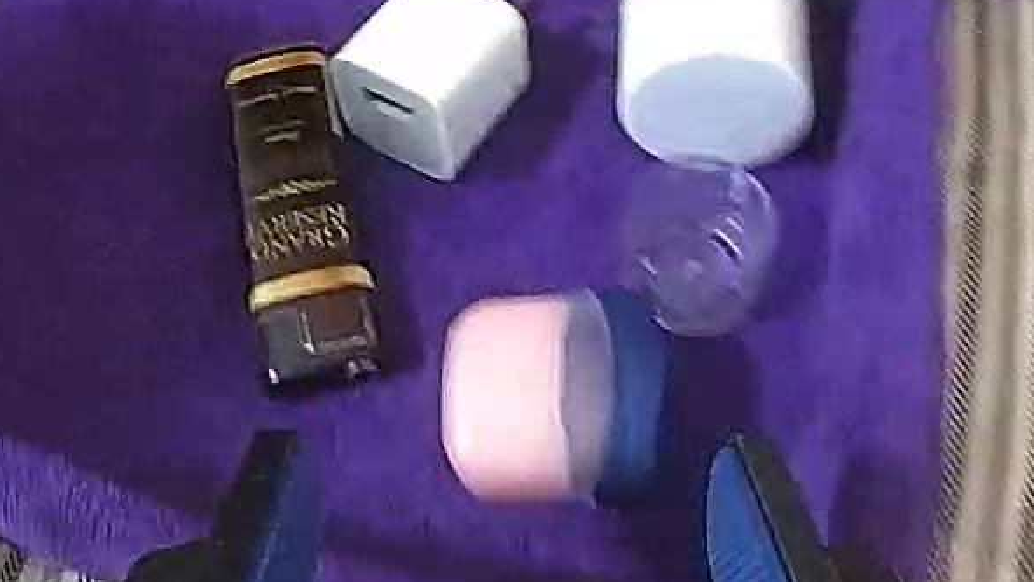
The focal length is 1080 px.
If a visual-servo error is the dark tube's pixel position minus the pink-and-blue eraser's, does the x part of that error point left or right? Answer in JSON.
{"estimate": "left"}
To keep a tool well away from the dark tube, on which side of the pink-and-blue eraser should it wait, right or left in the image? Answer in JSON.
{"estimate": "right"}
